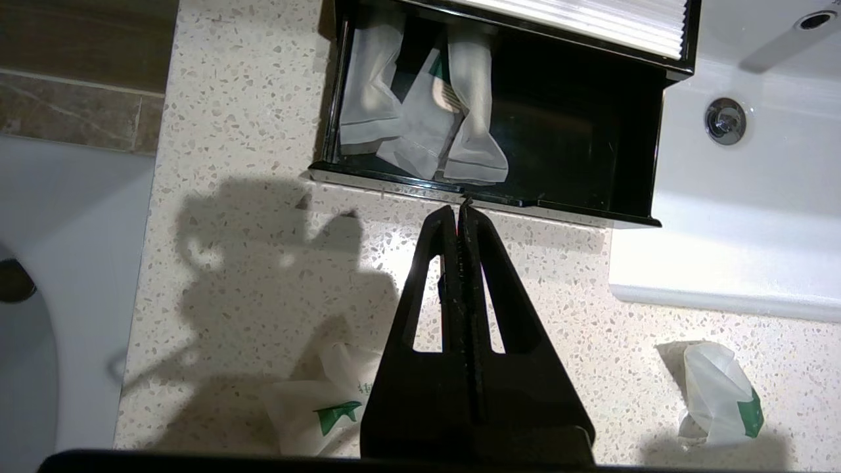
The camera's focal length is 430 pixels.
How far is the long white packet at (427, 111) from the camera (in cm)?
28.1
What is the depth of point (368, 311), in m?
0.29
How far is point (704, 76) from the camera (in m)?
0.51
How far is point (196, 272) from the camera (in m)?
0.27
